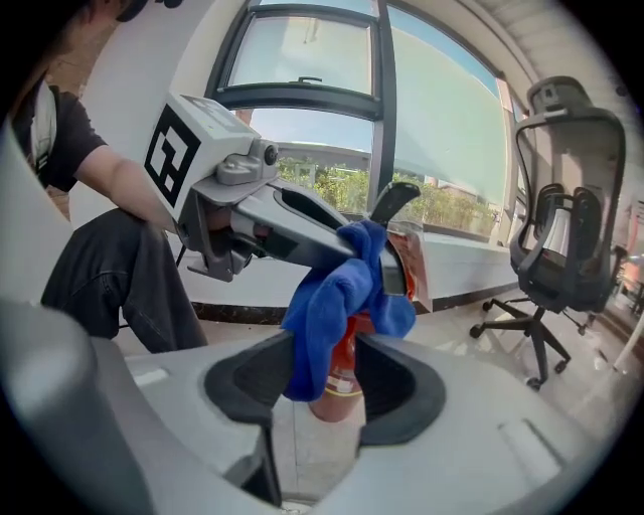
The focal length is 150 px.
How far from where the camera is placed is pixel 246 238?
11.0 centimetres

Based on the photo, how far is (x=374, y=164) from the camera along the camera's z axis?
2.313 ft

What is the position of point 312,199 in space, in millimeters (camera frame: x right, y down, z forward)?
(-11, -56, 141)

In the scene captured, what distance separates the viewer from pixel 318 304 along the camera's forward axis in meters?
0.087

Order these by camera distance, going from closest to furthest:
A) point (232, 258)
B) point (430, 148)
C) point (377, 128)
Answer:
point (232, 258), point (377, 128), point (430, 148)

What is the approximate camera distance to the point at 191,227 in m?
0.084

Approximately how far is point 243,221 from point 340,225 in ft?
0.269

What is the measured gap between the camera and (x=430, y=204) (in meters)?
0.873

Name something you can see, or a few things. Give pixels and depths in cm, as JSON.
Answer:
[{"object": "blue cloth", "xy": [337, 302], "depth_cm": 8.7}, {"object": "fire extinguisher", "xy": [341, 380], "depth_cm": 18.6}]

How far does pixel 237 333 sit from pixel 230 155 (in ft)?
2.059

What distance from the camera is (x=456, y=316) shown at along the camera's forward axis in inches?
25.94

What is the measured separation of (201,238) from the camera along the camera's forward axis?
0.088 m

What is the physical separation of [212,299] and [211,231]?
0.574 m

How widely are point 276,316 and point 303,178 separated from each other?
2.235ft

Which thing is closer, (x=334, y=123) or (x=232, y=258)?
(x=232, y=258)

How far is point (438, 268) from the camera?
0.613m

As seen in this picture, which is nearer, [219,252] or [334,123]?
[219,252]

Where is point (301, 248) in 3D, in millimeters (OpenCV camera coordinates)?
(-16, -6, 109)
